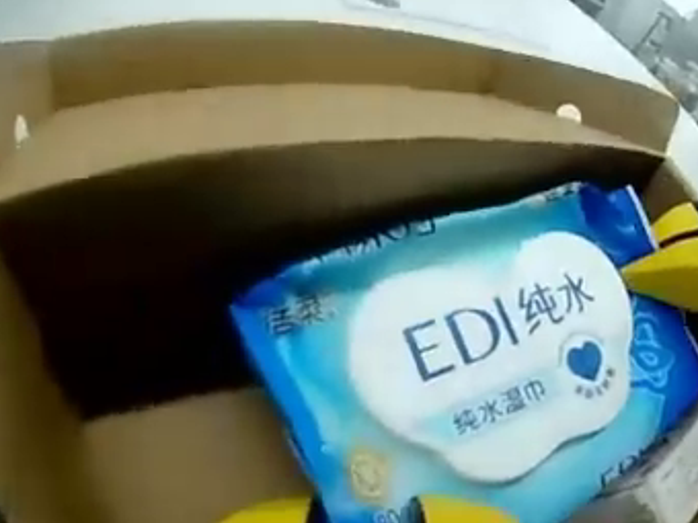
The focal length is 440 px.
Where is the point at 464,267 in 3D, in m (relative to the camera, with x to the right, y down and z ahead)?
(0.038, 0.002, 0.139)

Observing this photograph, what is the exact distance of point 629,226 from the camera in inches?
6.15

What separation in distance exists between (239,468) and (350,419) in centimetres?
5.1

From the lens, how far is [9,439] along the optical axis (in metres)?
0.061

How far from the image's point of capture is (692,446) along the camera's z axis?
0.115m

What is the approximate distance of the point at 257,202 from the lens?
11.3 cm

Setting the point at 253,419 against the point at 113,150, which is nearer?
the point at 113,150

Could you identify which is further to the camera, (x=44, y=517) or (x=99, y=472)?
(x=99, y=472)

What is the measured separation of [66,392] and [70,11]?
348 millimetres

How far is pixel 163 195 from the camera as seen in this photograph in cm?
9.8

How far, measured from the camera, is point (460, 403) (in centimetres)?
12.1

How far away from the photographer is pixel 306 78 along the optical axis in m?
0.244

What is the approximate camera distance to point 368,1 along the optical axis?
0.396 m

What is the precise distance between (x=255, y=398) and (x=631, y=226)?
0.551 ft

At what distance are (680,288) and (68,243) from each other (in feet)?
0.678

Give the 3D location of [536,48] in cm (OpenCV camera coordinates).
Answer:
(23.6, -28.2, 47.5)

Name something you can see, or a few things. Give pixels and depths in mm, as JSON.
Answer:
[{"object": "cardboard shoe box", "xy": [3, 405], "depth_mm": 64}, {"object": "white carton", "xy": [664, 468], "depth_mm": 108}]

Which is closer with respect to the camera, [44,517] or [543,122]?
[44,517]
